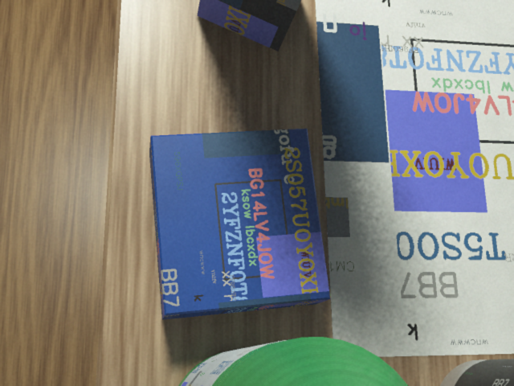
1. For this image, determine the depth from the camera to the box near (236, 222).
About 295 millimeters.
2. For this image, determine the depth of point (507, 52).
About 374 millimeters.
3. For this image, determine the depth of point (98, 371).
About 295 millimeters.
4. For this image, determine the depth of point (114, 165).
About 319 millimeters.
